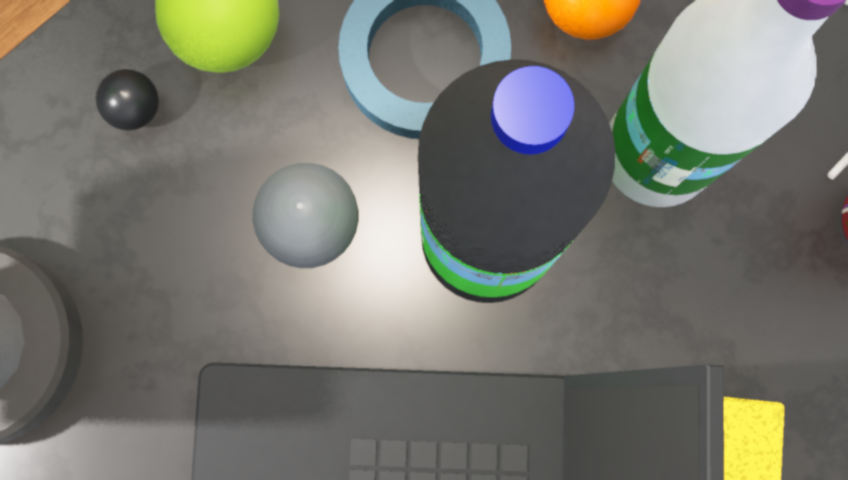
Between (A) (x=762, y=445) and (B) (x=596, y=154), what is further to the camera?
(A) (x=762, y=445)

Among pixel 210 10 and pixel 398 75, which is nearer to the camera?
pixel 210 10

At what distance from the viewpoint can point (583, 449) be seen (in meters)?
0.630

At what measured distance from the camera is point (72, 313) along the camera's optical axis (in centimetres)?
68.0

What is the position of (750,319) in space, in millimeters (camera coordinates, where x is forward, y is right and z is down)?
(696, 212, 52)

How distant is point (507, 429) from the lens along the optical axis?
2.212ft

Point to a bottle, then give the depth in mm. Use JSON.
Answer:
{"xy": [509, 176], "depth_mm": 429}

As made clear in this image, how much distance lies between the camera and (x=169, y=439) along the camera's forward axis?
2.250 ft

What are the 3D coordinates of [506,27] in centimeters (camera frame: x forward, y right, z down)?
(70.2, 5.4, -13.9)

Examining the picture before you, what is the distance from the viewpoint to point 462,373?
26.79 inches

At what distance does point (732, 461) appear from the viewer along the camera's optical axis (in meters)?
0.645

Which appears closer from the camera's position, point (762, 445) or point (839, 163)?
point (762, 445)

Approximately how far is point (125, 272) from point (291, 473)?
17.1 centimetres

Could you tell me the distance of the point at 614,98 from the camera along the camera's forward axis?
2.361 ft

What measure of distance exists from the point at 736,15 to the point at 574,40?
0.250 m

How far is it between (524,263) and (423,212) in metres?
0.062

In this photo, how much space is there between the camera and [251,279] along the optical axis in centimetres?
70.2

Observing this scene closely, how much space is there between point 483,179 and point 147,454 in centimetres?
35.7
